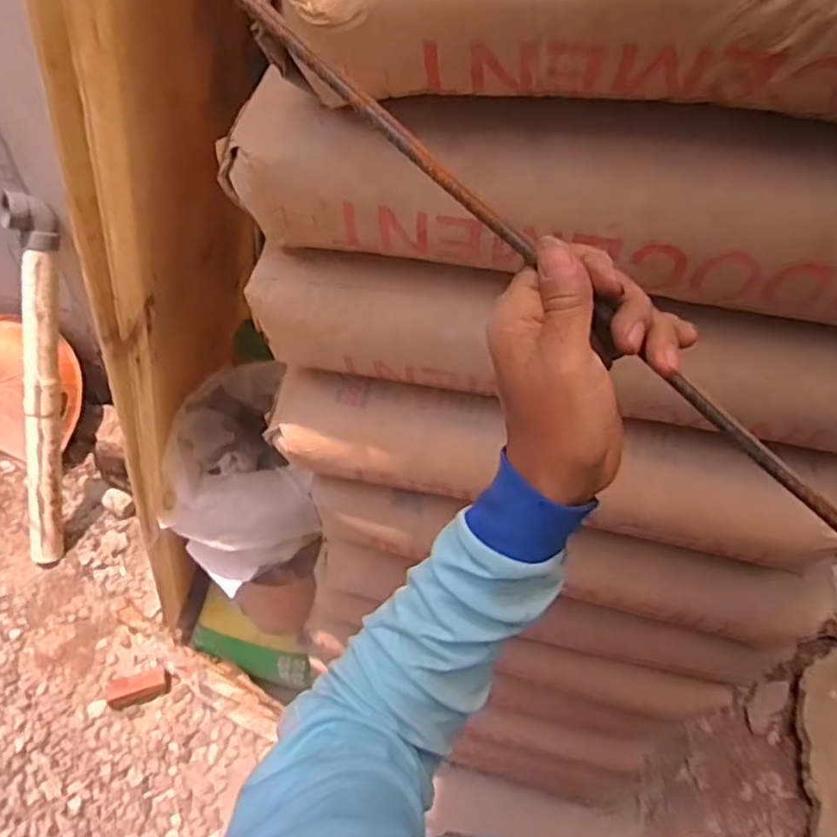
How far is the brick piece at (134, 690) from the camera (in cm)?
146.2
